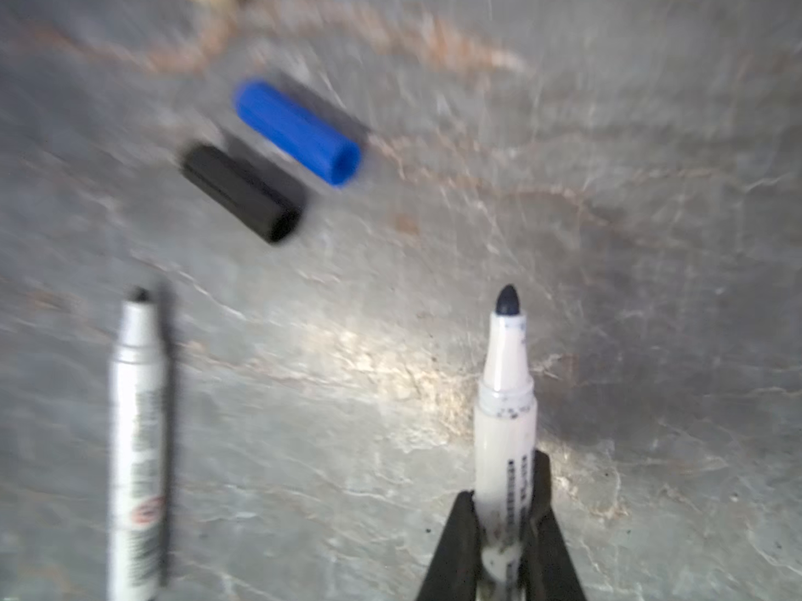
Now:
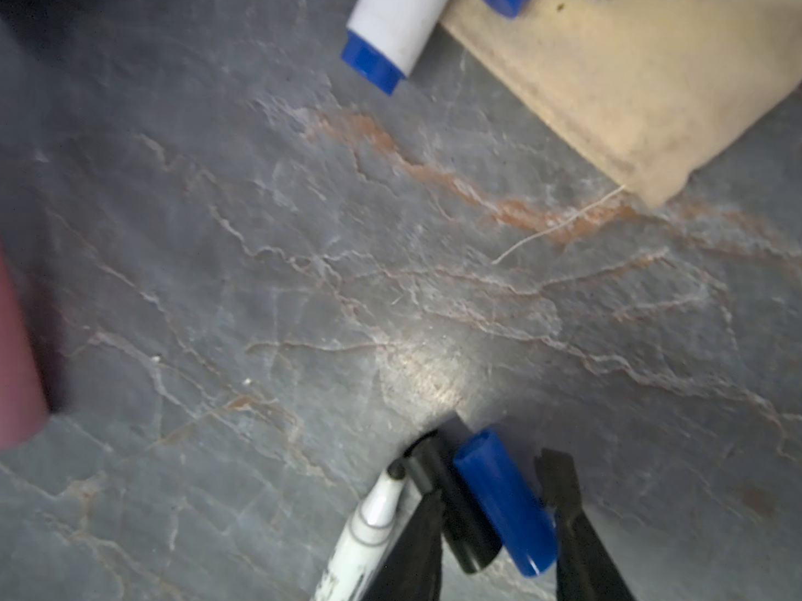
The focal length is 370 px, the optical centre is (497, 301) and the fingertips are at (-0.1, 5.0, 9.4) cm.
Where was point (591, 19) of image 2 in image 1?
out of view
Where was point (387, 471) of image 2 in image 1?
[130, 299]
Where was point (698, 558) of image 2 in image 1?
[386, 292]
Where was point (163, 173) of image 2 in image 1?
out of view
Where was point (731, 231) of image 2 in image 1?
[304, 15]
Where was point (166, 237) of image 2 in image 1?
out of view
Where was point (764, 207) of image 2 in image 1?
out of view
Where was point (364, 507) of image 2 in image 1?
[122, 333]
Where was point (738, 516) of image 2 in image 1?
[398, 243]
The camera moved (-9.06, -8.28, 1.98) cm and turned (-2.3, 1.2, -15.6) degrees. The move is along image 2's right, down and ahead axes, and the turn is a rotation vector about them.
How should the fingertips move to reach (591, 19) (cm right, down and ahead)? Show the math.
Same point in image 1: out of view, so can't triangulate
Depth by eye ≈ 7.7 cm
Right of the camera ≈ 1.9 cm
Down from the camera ≈ -5.5 cm
From the fingertips = (right, down, depth) - fingertips = (1.9, -5.5, 7.7) - (-0.1, 5.0, 9.4) = (2.0, -10.5, -1.7) cm
Would closing now pinch that exact spot? no
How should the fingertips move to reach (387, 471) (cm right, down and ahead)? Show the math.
Same point in image 1: (130, 299)
Lens distortion: small
With the camera's turn undone = (130, 299) rotated by (2.3, -1.2, 15.6) degrees = (129, 182)
Parallax in y = 182 - 471 = -289 px
Pixels from centre = 182 - 301 = -119 px
Depth = (focal length · move down - pixels from centre · move ahead) / parallax = (370 · (-8.28) - (-119) · 1.98) / (-289) = (-3063.6 - (-235.62)) / (-289) = -2827.98 / (-289) = 9.8 cm
Right of the camera ≈ -2.9 cm
Down from the camera ≈ 4.2 cm
From the fingertips = (right, down, depth) - fingertips = (-2.9, 4.2, 9.8) - (-0.1, 5.0, 9.4) = (-2.8, -0.8, 0.4) cm
Would closing now pinch that exact spot? maybe
